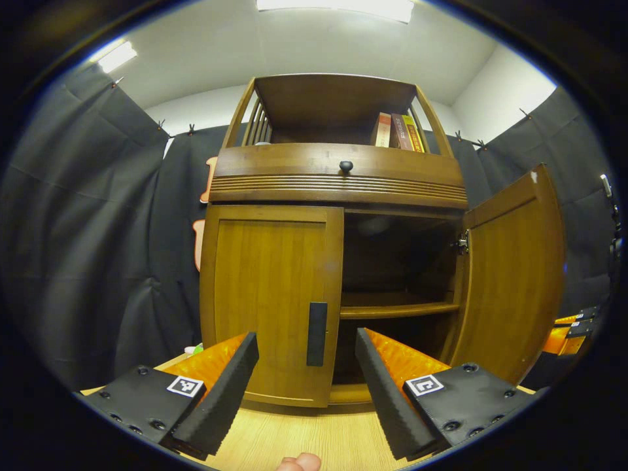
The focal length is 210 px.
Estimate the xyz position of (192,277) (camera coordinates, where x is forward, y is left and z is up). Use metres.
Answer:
(0.906, 0.607, -0.236)

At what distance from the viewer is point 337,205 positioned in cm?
39.4

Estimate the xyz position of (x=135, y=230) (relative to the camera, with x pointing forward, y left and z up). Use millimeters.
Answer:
(737, 853, 32)

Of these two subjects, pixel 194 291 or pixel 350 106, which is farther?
pixel 194 291

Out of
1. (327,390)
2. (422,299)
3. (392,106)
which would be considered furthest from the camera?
(392,106)

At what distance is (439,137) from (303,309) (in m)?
0.589

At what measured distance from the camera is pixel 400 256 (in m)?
0.719

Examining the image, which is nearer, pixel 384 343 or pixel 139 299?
pixel 384 343

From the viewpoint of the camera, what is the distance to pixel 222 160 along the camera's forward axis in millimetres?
417

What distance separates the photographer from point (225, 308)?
1.191 feet

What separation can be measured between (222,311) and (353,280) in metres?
0.476

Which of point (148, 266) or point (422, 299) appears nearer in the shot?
point (422, 299)

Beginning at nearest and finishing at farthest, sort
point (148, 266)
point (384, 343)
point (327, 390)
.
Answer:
1. point (384, 343)
2. point (327, 390)
3. point (148, 266)

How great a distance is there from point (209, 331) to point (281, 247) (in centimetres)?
25.7

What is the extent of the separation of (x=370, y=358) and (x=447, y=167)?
47.9cm

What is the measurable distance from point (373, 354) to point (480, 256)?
34.7cm

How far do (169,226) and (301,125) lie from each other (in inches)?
34.25

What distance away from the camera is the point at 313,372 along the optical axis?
1.115ft

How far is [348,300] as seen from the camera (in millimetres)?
502

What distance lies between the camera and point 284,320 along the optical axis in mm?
361

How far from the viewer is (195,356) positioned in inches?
3.52

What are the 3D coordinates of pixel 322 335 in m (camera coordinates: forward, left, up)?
(0.321, -0.017, -0.195)

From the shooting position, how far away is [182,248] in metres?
0.924
